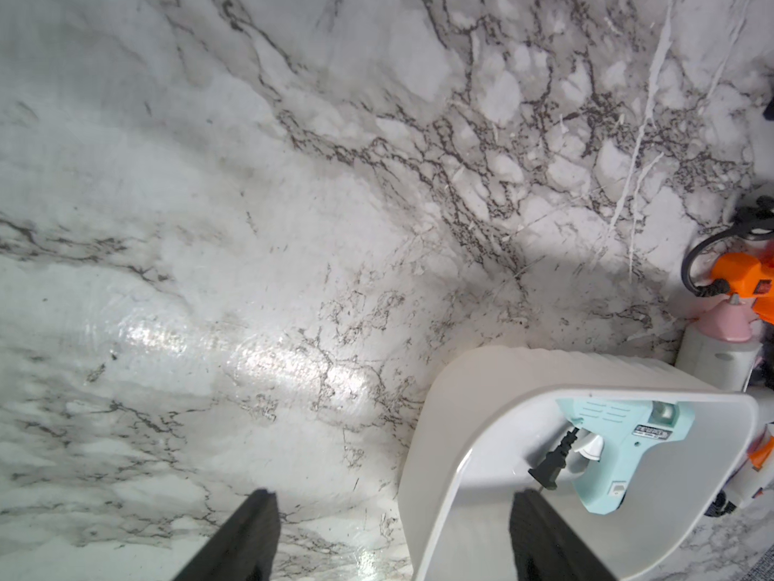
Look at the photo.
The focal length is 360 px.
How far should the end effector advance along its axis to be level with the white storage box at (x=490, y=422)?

About 0.06 m

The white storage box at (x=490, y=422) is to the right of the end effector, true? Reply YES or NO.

YES

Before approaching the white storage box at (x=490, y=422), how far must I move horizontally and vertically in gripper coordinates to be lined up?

0.05 m to the right, 0.03 m down

